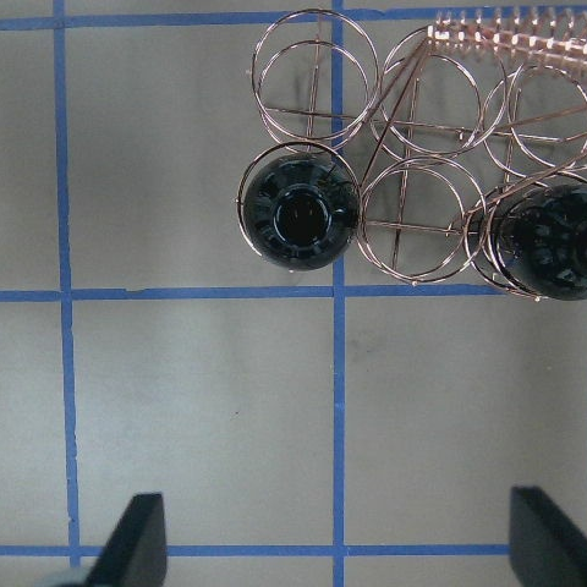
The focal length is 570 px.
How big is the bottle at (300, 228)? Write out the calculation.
Physical span ≈ 7.0 cm
Endpoints: (300, 154), (300, 269)
Span in the image = 269 − 154 = 115 px
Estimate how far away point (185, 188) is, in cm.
49.7
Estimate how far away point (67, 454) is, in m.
0.516
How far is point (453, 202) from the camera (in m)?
0.493
